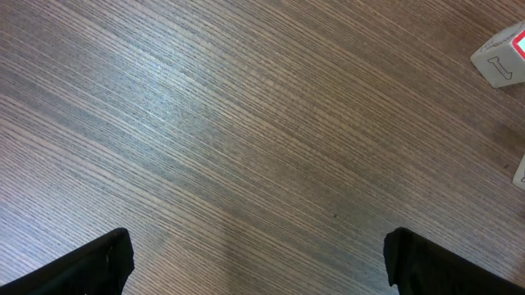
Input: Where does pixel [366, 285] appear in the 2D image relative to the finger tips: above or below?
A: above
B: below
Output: B
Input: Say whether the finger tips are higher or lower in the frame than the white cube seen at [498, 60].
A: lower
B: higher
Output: A
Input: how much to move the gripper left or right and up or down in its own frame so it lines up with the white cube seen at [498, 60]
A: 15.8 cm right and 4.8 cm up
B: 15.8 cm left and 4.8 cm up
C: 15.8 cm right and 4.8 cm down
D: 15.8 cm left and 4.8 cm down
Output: A
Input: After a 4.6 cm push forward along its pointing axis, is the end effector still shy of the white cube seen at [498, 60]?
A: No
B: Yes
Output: B
